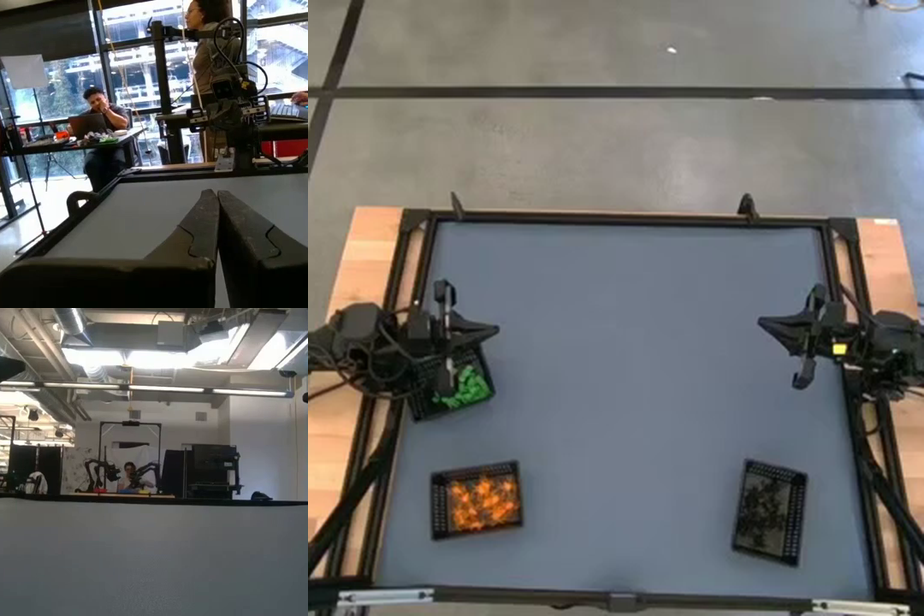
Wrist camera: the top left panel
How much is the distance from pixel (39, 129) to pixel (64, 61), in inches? ~38.8 in
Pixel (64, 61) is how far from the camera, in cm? ~342.8 cm
